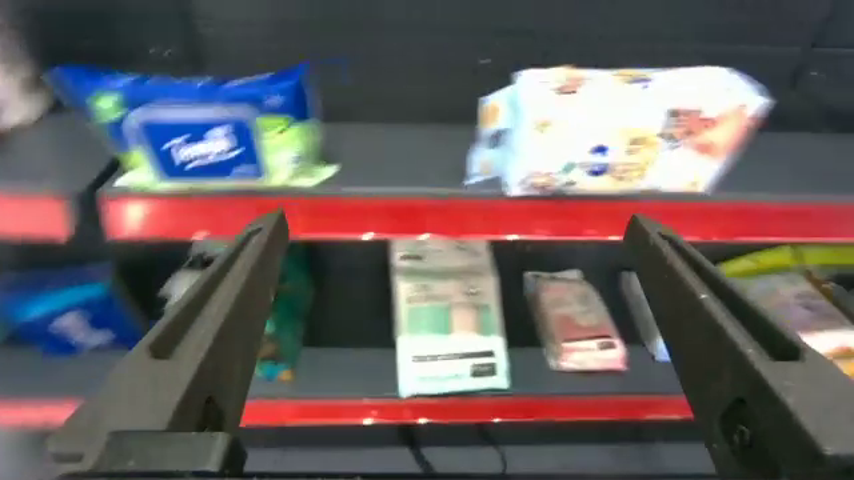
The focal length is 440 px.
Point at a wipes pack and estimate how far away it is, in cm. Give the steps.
Pixel: (203, 132)
Opposite edges: (192, 78), (192, 186)
Span in the image = 186 - 78 = 108 px
True span ~ 9.4 cm
Distance from the camera = focal length * true span / span in the image = 440 * 9.4 / 108 = 38.3 cm
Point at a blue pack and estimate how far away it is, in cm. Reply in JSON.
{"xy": [67, 314], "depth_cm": 72.9}
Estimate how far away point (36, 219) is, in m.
0.419
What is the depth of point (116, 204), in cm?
41.0
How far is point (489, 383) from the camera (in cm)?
67.8
